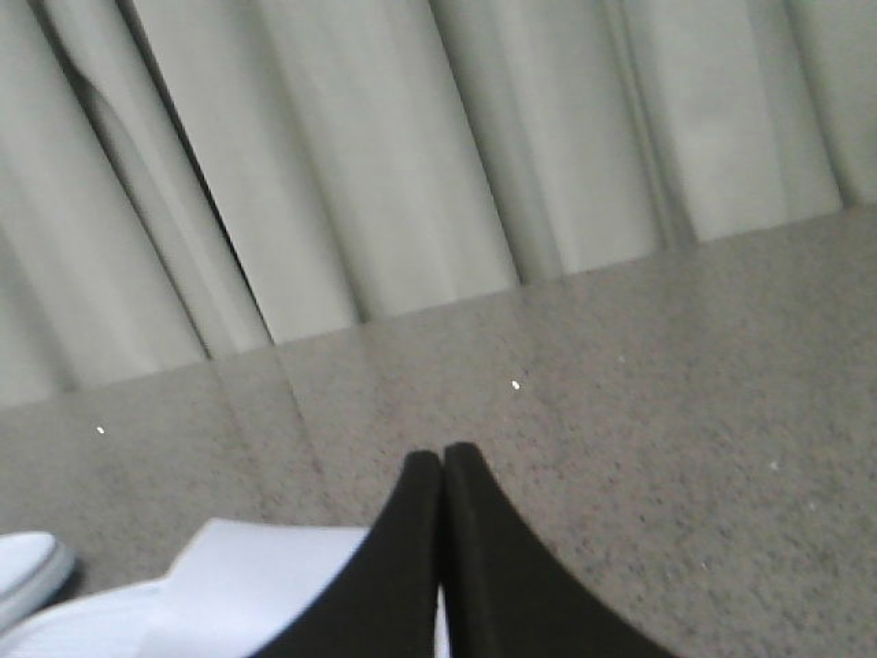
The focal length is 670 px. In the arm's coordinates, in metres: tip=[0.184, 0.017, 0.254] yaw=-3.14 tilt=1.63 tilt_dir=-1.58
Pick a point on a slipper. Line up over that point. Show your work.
Slipper: at (235, 588)
Where the gripper would land: below the image
Error right in the image ≈ -0.106 m
Error up in the image ≈ 0.110 m
Image right, in the arm's axes = (cos(yaw), sin(yaw)) = (cos(-3.14), sin(-3.14)) = (-1.000, -0.002)
Image up, in the arm's axes = (-sin(yaw), cos(yaw)) = (0.002, -1.000)
Move = error right * image right + error up * image up = -0.106 * (-1.000, -0.002) + 0.110 * (0.002, -1.000) = (0.106, -0.110) m
Target = tip + move = (0.184, 0.017) + (0.106, -0.110) = (0.290, -0.093) m
Distance to move = sqrt(0.106^2 + (-0.110)^2) = 0.153 m
Lined up to begin with (within 0.02 m)? 0.153 >= 0.02, so no
